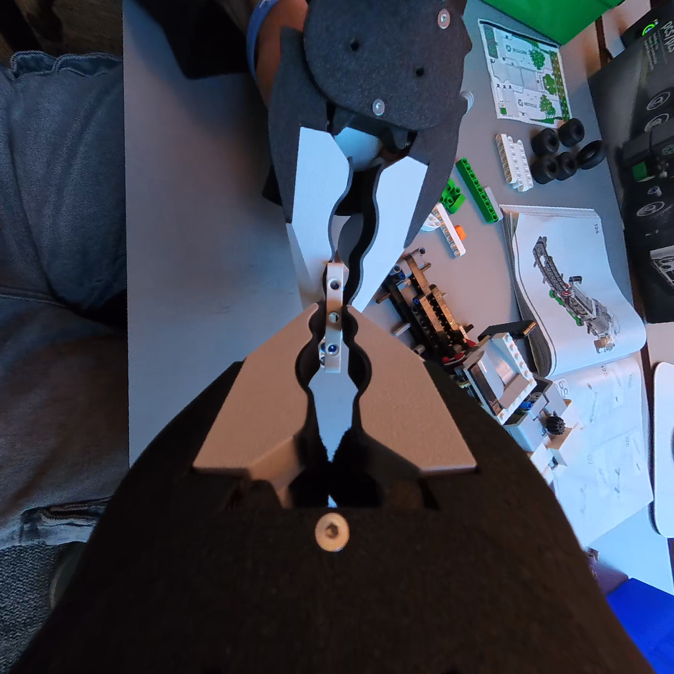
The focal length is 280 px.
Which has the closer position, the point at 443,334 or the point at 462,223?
the point at 443,334

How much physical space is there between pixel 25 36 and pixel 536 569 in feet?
2.80

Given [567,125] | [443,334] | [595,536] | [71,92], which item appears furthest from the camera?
[567,125]

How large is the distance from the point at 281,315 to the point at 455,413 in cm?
15.9

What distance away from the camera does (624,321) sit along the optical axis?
33.5cm

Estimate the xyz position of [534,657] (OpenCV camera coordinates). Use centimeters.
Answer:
(2.6, 4.2, 3.7)

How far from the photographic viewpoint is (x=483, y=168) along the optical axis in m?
0.31

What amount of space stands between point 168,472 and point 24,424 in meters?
0.29

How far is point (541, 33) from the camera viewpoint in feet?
1.19

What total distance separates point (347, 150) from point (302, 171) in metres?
0.04

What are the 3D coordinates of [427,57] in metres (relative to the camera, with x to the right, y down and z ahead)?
(0.039, -0.121, 0.123)

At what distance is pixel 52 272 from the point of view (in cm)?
29.0

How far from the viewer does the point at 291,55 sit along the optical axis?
0.12m

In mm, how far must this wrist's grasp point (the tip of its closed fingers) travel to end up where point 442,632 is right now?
127

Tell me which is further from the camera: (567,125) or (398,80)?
(567,125)

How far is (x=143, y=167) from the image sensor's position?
18.8 cm

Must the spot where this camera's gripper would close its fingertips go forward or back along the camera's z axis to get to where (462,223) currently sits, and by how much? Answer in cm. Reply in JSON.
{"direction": "forward", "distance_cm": 13.6}

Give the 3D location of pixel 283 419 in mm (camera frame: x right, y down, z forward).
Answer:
(-14, 22, 75)

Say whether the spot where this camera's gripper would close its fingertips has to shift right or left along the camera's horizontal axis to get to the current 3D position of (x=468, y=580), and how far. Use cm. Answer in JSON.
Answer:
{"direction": "right", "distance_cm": 2.1}

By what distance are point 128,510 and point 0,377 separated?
1.029 feet

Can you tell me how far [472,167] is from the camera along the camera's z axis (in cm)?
30.0

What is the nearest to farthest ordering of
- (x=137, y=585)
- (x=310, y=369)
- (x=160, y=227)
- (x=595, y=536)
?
(x=137, y=585), (x=310, y=369), (x=160, y=227), (x=595, y=536)

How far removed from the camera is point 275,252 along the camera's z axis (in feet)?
0.71

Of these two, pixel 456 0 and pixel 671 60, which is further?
pixel 671 60

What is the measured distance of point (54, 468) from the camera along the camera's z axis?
0.24 m

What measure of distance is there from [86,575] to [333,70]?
17.1 cm

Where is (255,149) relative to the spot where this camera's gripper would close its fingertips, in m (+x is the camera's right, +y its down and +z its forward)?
(-0.062, -0.129, 0.064)
